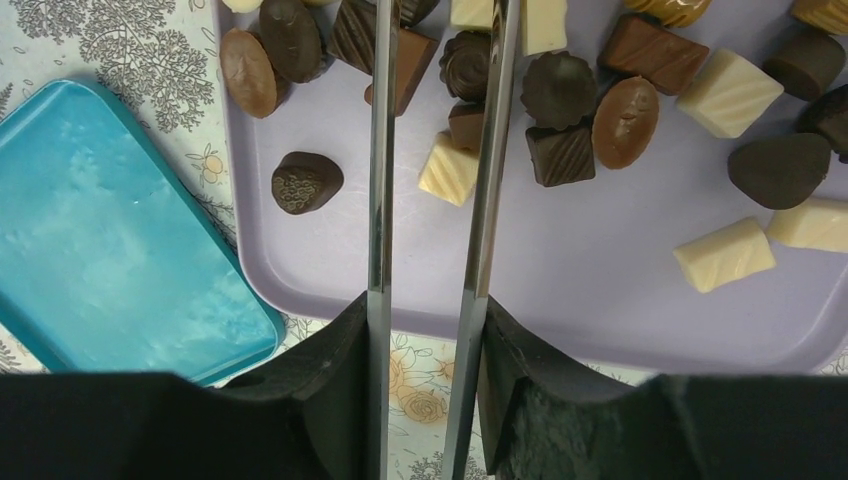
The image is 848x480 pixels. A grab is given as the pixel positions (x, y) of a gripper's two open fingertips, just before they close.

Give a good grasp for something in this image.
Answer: [[704, 216], [732, 287]]

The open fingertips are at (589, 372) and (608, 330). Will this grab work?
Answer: Yes

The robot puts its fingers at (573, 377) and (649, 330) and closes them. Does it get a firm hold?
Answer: No

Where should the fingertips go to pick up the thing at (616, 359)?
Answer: [[615, 388], [637, 322]]

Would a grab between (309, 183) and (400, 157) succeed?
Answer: No

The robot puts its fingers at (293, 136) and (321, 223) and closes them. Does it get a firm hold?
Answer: Yes

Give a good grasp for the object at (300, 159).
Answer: [[267, 168], [348, 200]]

